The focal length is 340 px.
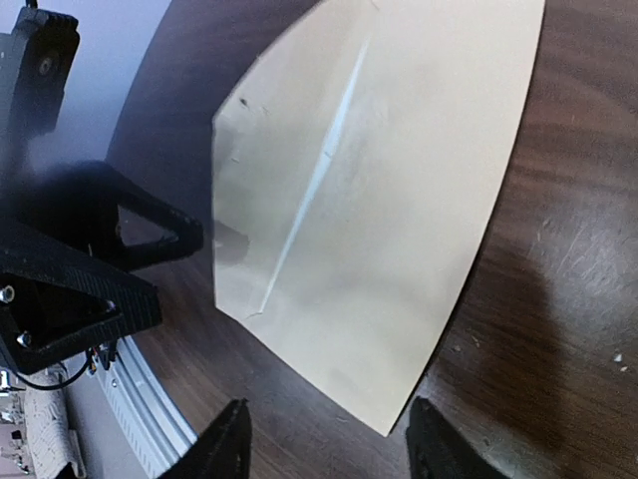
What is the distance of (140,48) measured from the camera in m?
0.466

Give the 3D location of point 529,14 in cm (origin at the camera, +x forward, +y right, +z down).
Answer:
(11.5, 9.8, -10.5)

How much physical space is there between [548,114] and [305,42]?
5.52 inches

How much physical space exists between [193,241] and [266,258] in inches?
1.91

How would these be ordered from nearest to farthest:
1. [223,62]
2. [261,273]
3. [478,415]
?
[478,415] < [261,273] < [223,62]

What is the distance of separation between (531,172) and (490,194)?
19mm

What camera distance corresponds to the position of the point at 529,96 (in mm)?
116

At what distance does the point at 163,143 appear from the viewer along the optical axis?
1.035 feet

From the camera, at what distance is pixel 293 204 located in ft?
0.609

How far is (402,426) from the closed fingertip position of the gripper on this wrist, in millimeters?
58

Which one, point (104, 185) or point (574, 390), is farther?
point (104, 185)

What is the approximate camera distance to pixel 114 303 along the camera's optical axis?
0.319ft

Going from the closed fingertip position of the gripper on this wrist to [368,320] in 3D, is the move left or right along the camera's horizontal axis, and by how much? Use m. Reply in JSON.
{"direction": "right", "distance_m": 0.018}

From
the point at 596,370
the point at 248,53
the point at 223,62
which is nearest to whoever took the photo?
the point at 596,370

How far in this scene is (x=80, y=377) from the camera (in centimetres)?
43.7

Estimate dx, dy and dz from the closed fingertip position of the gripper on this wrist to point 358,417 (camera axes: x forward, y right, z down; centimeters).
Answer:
(5.2, 1.5, 3.0)

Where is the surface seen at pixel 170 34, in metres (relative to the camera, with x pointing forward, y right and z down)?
(0.387, -0.217, -0.288)

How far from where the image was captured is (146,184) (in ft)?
1.081

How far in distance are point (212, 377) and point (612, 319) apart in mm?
231

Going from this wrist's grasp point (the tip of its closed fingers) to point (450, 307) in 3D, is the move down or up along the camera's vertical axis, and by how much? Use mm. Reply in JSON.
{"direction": "up", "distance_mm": 26}

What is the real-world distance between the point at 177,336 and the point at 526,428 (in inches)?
9.65

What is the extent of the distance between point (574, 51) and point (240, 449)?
0.197m

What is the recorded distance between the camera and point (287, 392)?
6.79 inches

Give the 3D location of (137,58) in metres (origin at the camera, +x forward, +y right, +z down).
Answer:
(0.469, -0.325, -0.311)

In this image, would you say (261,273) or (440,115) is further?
(261,273)

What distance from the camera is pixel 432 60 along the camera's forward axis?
14.5 centimetres

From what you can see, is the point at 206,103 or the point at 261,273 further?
the point at 206,103
